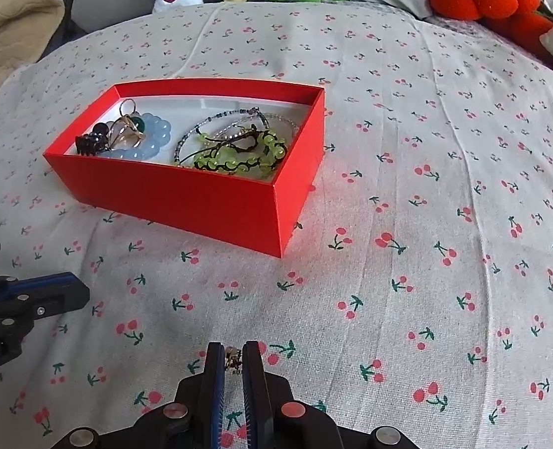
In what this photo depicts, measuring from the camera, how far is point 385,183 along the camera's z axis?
0.197 metres

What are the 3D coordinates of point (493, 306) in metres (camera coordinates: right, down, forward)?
(0.124, 0.039, 0.136)

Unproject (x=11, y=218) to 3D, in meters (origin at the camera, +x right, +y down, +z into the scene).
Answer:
(-0.234, -0.017, 0.198)

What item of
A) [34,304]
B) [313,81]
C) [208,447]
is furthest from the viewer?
[313,81]

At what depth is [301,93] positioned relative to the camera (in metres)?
0.180

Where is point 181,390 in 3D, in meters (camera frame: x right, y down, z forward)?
(-0.029, 0.052, 0.083)

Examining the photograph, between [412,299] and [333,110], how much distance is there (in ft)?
0.535

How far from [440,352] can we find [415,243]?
63 millimetres

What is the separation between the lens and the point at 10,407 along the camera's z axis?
10.2 cm

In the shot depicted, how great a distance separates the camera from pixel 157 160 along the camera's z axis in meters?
0.176

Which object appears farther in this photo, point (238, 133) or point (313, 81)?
point (313, 81)

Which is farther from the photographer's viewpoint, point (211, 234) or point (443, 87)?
point (443, 87)

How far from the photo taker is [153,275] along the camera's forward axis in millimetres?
161

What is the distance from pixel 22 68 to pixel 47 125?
0.479m

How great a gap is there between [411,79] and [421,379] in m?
0.304

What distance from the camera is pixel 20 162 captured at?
0.256 metres

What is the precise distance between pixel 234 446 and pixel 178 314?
0.072 m

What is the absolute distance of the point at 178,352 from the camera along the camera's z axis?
133mm

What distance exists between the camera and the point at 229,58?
0.324 metres

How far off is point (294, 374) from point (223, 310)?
48 millimetres

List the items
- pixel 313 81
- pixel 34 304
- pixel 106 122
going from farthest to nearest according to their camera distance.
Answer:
pixel 313 81, pixel 106 122, pixel 34 304

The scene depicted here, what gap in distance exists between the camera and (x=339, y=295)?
0.146 meters
